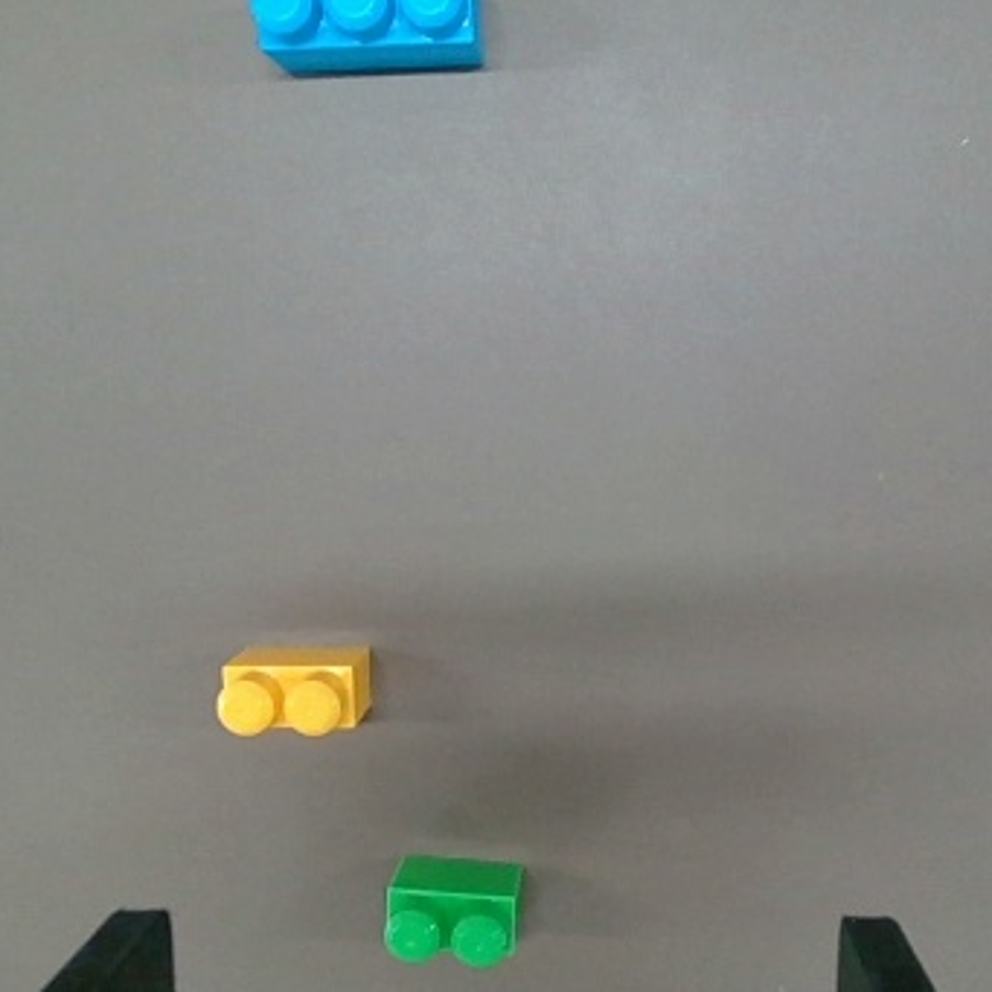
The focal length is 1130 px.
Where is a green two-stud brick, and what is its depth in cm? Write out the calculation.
Pixel: (455, 912)
Endpoints: (385, 905), (521, 917)
Span in pixels = √((521 - 385)² + (917 - 905)²) = 137 px
Physical span ≈ 6.5 cm
Depth = focal length × physical span / span in pixels = 1130 × 6.5 / 137 = 53.6 cm
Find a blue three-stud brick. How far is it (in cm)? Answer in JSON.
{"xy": [370, 16], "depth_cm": 47.4}
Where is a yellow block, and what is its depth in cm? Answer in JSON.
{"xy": [298, 688], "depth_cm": 51.5}
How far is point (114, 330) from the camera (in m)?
0.544
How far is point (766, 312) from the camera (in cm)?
53.7
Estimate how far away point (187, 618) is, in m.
0.564
